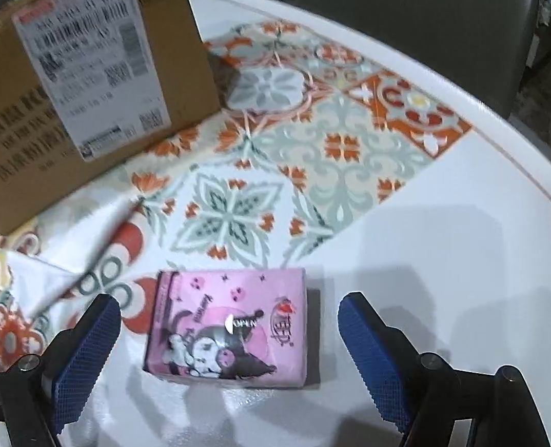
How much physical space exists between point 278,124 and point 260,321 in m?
0.156

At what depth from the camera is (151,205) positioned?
0.205 metres

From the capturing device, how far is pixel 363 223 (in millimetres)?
182

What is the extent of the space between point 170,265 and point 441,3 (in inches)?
14.67

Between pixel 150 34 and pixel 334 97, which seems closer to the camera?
pixel 150 34

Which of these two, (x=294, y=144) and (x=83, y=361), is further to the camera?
(x=294, y=144)

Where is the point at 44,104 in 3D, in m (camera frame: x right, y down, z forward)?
(-0.147, -0.077, 0.154)

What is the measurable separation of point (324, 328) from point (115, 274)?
129mm

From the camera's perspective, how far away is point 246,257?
17.8 centimetres

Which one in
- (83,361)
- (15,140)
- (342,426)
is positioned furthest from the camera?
(15,140)

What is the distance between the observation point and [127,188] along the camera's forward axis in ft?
0.710

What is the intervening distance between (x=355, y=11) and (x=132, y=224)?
39.0cm

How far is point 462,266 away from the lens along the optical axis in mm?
161

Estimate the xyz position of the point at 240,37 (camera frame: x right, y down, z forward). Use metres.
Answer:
(-0.034, -0.218, 0.324)

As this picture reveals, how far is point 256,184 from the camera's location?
0.205m

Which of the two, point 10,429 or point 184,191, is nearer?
point 10,429

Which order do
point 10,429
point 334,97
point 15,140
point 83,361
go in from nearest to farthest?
point 10,429
point 83,361
point 15,140
point 334,97

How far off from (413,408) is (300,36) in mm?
352

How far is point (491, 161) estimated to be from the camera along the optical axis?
0.196m

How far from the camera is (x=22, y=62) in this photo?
0.124m

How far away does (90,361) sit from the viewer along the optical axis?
79mm

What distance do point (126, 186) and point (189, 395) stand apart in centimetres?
15.6

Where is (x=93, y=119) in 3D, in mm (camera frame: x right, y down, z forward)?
(-125, -73, 185)
